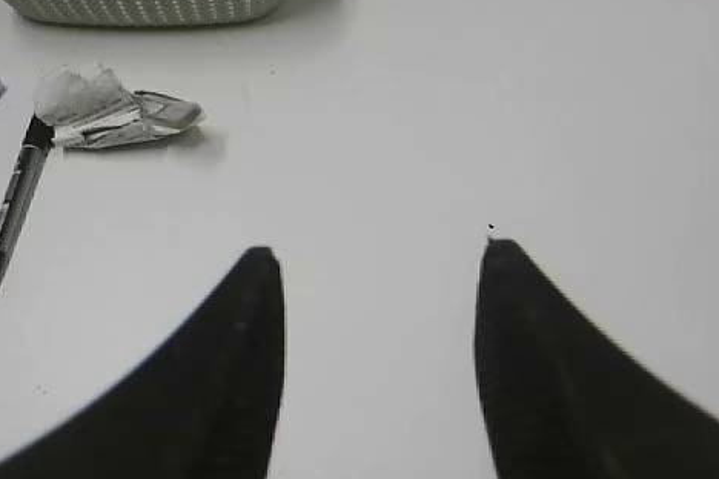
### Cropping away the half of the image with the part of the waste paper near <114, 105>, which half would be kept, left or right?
right

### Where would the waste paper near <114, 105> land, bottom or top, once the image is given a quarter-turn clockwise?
top

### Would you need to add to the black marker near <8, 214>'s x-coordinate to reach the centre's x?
yes

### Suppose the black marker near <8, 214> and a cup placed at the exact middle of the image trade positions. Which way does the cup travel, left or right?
left

